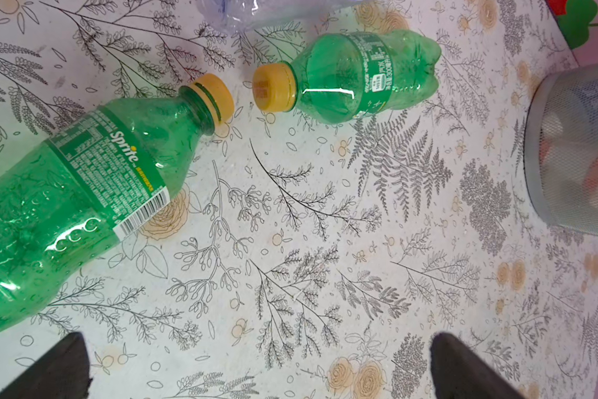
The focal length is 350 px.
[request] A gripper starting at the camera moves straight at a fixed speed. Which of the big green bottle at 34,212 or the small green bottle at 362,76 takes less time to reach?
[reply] the big green bottle
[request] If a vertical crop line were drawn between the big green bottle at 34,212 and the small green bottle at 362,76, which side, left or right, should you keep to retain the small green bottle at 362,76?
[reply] right
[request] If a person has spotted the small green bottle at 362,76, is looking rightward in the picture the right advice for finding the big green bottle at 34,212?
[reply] no
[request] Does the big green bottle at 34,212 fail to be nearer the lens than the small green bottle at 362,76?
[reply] no
